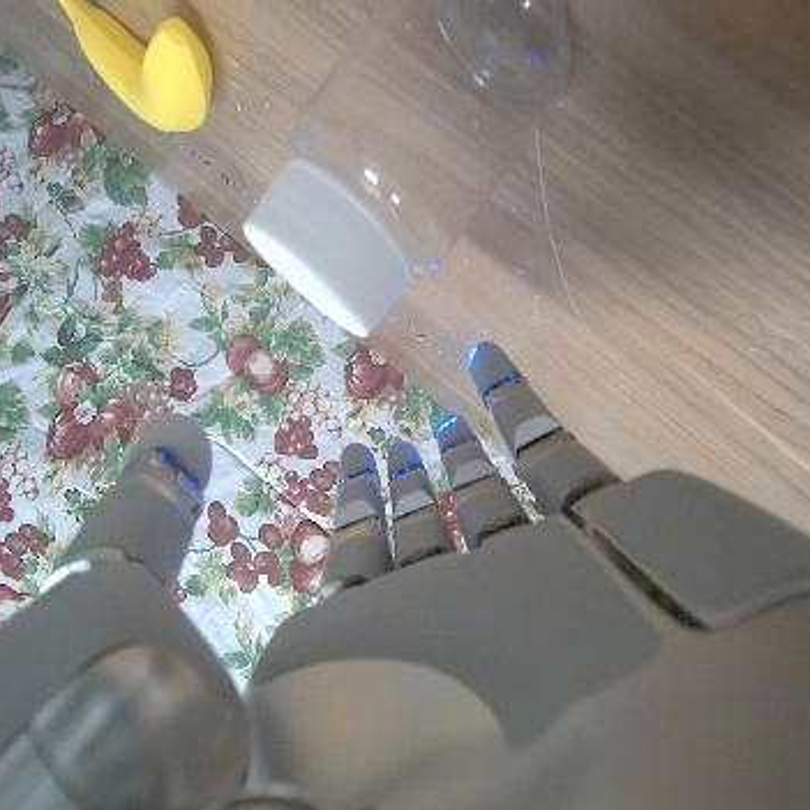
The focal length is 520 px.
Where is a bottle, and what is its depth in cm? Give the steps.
Position in the image: (448, 79)
Endpoints: (329, 79), (489, 189)
Apparent size = sqrt((489 - 329)^2 + (189 - 79)^2) = 194 px
Real size: about 4.3 cm
Distance = focal length * real size / apparent size = 520 * 4.3 / 194 = 11.5 cm
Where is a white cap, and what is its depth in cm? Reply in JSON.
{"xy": [319, 234], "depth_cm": 10.7}
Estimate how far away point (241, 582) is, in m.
0.680
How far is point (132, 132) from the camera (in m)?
0.593
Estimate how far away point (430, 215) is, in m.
0.117
